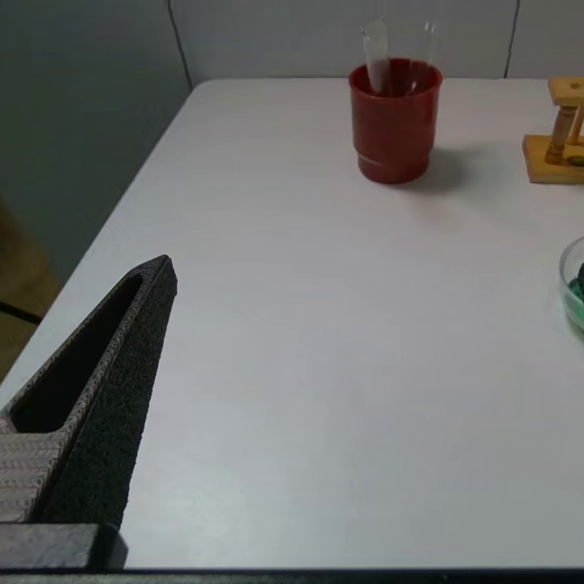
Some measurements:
- The red cup: how wide?
- Roughly 7 cm
- How long do you think the red cup is?
- Roughly 11 cm
